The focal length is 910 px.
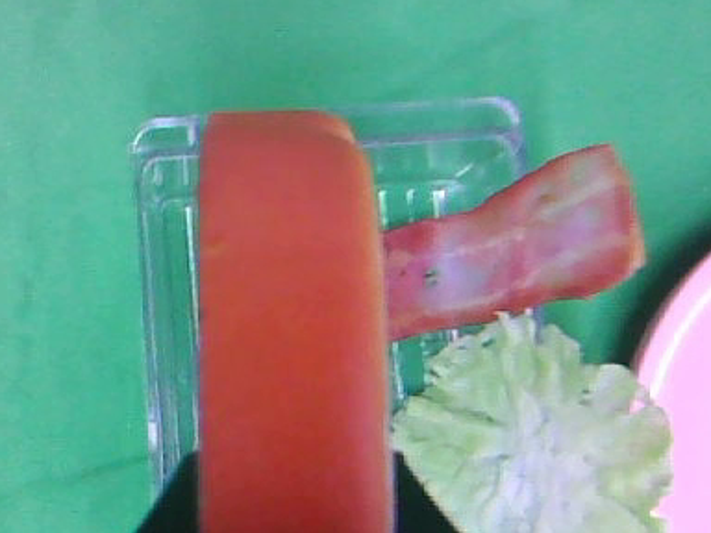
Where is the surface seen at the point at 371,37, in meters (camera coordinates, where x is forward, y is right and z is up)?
(0.361, 0.006, 0.090)

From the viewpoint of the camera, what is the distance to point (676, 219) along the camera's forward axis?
0.38 metres

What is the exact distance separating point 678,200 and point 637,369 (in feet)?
0.26

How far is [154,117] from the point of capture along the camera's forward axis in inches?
13.50

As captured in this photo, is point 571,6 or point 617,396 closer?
point 617,396

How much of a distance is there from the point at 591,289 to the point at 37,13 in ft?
0.73

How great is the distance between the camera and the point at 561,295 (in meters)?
0.30

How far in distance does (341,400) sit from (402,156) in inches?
10.93

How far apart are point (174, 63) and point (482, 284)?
0.14 metres

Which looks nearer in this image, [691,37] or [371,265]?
[371,265]

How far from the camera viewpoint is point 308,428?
8.1cm

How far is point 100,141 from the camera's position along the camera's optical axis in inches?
13.33

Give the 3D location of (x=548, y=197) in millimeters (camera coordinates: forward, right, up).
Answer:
(298, 61, 22)

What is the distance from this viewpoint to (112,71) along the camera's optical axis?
342mm

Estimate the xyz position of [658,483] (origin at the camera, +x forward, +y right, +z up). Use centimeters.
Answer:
(27.8, 8.9, -6.4)

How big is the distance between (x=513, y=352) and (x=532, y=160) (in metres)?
0.09

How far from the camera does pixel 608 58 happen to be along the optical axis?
380 mm

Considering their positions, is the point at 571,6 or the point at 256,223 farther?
the point at 571,6

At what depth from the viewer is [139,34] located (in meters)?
0.34

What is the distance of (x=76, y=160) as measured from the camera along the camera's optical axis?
33.6cm

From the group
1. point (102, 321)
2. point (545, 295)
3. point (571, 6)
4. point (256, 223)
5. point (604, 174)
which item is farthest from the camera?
point (571, 6)

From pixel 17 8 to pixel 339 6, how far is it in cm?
12.2

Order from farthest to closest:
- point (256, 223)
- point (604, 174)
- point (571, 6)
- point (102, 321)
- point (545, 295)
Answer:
1. point (571, 6)
2. point (102, 321)
3. point (545, 295)
4. point (604, 174)
5. point (256, 223)
